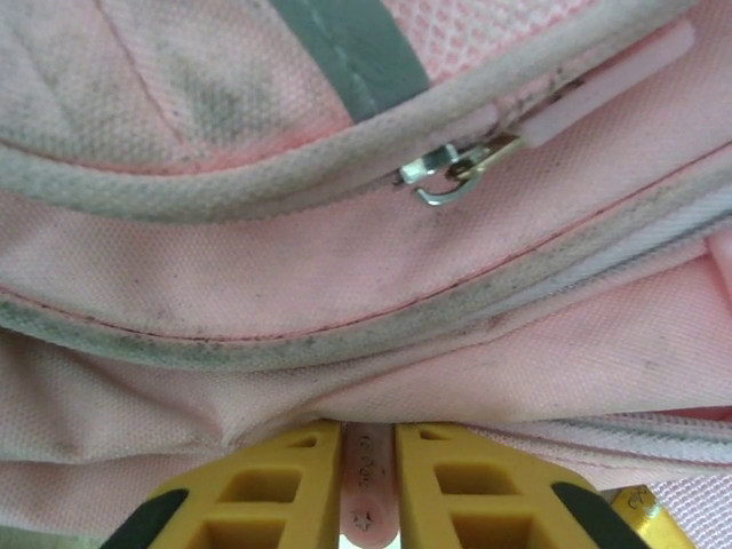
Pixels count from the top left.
Which of these two is further from the camera: the surface at (671, 375), the surface at (308, 175)? Answer in a sentence.
The more distant is the surface at (671, 375).
Guess how far the surface at (280, 227) is from the lens. Answer in a sentence.
The depth is 6.7 cm.
depth of the surface at (39, 373)
Answer in a sentence.
The surface at (39, 373) sits about 7.9 cm away.
